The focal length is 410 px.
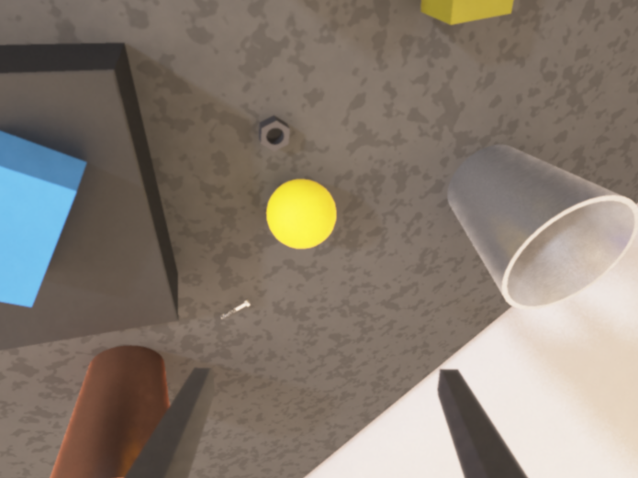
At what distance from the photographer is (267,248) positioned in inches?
11.50

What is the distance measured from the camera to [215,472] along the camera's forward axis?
0.481 metres

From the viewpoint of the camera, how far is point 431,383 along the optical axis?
0.562m

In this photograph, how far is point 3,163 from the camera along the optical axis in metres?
0.149

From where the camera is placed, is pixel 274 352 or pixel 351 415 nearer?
pixel 274 352

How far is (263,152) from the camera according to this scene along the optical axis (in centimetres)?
24.6

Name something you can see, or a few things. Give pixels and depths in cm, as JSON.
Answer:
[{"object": "box", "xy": [110, 205], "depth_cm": 19.3}, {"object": "ball", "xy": [301, 214], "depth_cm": 23.3}, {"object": "bolt", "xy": [236, 308], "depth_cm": 31.7}, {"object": "block", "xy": [24, 213], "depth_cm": 16.0}, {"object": "cup", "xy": [522, 205], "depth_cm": 23.2}, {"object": "nut", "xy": [269, 126], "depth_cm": 22.7}]

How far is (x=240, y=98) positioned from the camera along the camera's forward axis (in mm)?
222

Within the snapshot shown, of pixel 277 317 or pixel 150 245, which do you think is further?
pixel 277 317

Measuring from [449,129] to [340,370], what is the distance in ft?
0.852

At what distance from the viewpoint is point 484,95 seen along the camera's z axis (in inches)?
10.30

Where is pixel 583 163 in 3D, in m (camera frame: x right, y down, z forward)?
(0.209, -0.059, 0.324)

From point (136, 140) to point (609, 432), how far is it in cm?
48.1

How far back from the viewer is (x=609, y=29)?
25.6cm

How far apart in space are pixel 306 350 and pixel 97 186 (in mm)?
249

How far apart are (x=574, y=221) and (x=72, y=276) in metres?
0.308

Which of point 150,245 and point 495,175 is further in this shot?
point 495,175

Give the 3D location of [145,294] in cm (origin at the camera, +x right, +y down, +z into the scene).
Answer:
(-9.8, 3.2, 23.2)
